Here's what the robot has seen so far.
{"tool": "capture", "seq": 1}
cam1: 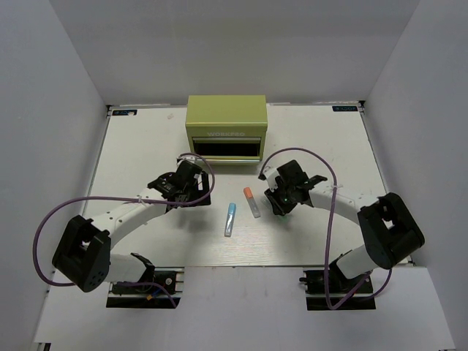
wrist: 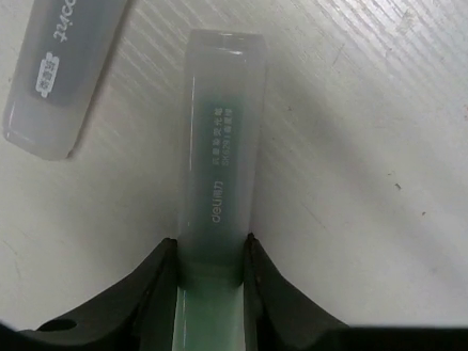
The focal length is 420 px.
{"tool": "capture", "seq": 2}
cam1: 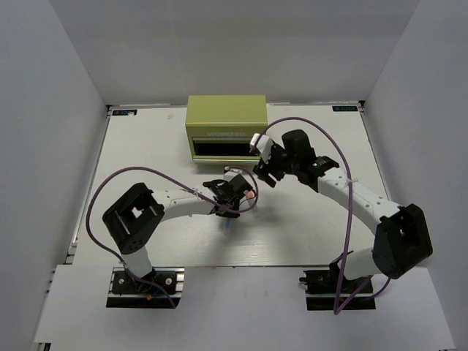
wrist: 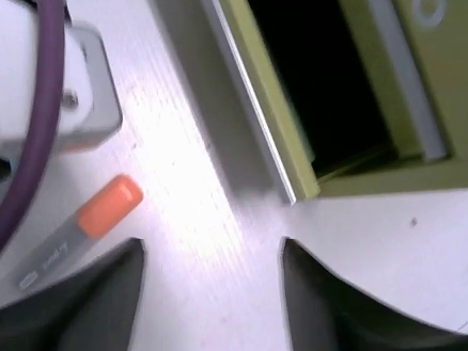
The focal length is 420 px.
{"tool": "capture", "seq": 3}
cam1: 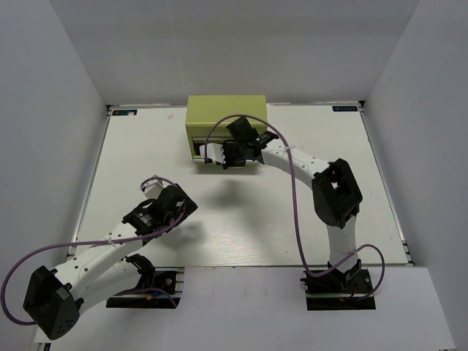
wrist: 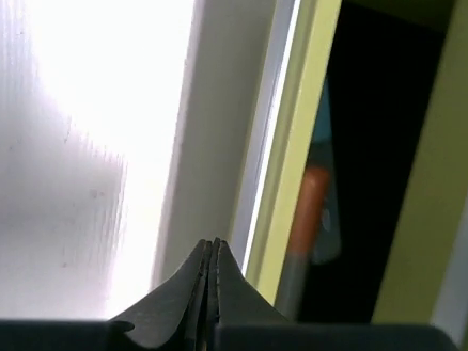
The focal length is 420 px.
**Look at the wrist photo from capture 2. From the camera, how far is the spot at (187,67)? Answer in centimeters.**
31.1cm

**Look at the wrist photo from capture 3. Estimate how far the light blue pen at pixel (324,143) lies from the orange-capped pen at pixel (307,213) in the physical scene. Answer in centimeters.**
3.9cm

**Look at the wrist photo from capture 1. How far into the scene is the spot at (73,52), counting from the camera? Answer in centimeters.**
12.3cm

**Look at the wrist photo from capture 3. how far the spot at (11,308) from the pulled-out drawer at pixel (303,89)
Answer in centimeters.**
18.1cm

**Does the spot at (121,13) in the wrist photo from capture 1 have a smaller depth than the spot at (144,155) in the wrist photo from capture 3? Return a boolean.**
true

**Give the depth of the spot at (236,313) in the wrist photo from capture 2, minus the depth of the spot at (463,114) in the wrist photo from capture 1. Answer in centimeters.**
17.5cm

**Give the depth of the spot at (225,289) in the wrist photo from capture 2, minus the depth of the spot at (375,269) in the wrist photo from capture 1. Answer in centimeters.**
15.4cm

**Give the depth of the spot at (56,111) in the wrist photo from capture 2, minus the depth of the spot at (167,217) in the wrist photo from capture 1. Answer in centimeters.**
-2.4cm

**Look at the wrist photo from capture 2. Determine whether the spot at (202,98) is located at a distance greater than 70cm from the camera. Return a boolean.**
false

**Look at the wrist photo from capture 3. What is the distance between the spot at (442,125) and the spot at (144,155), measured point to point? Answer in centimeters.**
14.1cm

